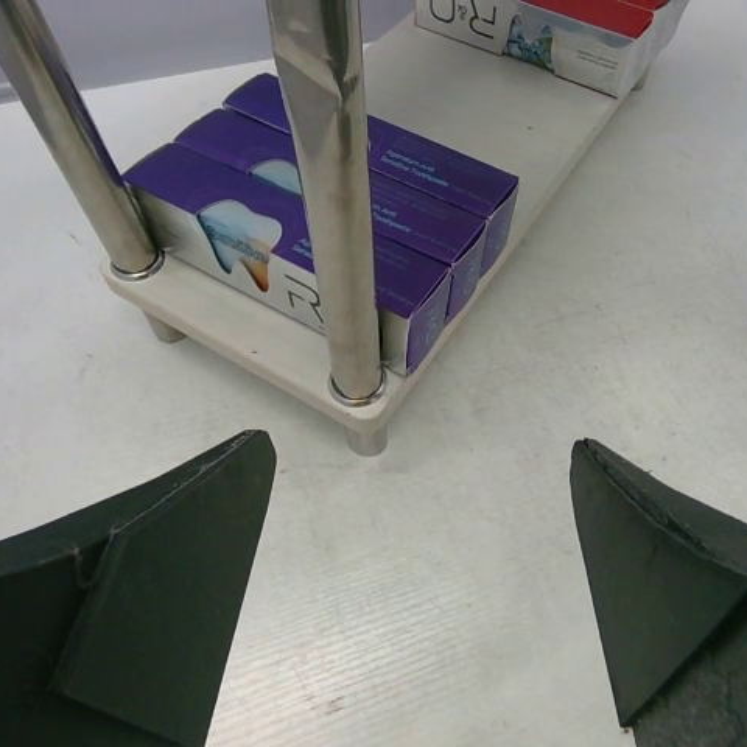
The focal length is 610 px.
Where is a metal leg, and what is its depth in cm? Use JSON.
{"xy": [366, 444], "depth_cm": 35.4}
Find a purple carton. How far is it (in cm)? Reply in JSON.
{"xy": [403, 156], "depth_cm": 34.7}
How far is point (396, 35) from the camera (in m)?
0.51
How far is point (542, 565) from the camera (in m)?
0.34
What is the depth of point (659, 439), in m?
0.39
